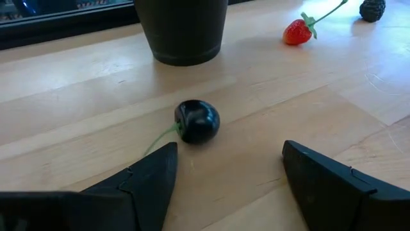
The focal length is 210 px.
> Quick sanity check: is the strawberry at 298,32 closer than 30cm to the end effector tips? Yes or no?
yes
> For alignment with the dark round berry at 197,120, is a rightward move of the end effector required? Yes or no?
no
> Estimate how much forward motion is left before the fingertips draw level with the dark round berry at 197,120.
0.007m
